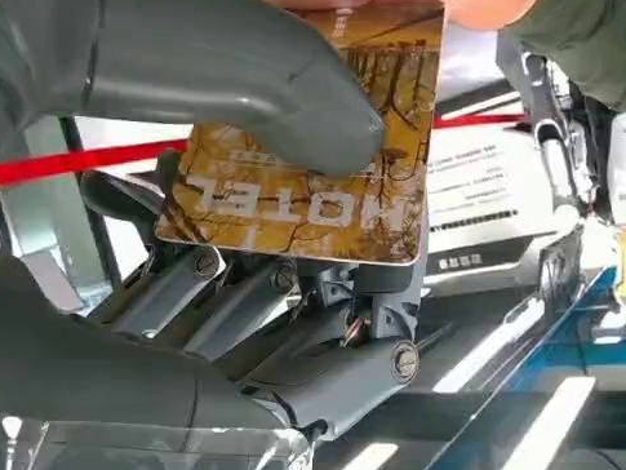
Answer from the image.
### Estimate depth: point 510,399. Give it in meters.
3.616 m

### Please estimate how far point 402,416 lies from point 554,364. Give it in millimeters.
1264 mm

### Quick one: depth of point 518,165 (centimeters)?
677.4 cm

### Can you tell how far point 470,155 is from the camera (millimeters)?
7136 mm

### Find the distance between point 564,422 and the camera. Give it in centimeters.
293.6 cm

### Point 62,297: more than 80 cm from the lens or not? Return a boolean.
true

